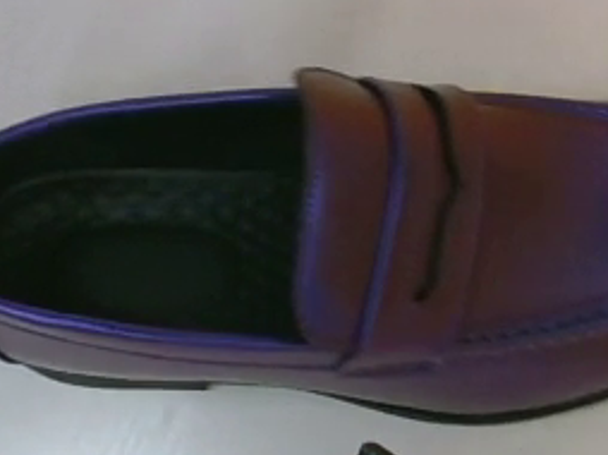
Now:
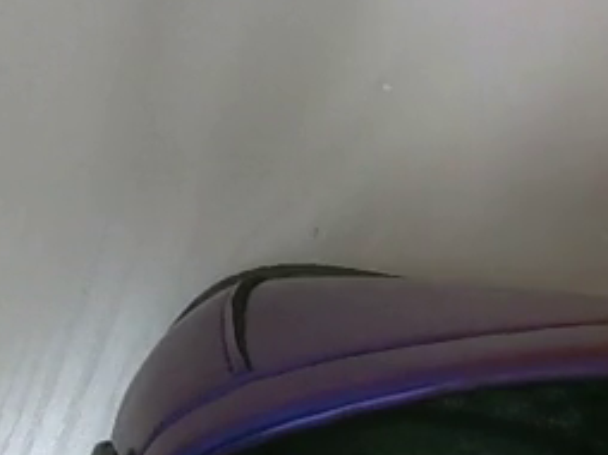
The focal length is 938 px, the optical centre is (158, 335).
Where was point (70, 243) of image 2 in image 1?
out of view
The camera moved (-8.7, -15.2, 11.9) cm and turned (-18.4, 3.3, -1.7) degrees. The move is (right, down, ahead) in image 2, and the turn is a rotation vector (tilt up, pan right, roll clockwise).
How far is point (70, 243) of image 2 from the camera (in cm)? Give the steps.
Same point in image 1: out of view, so can't triangulate
Depth: about 22.6 cm
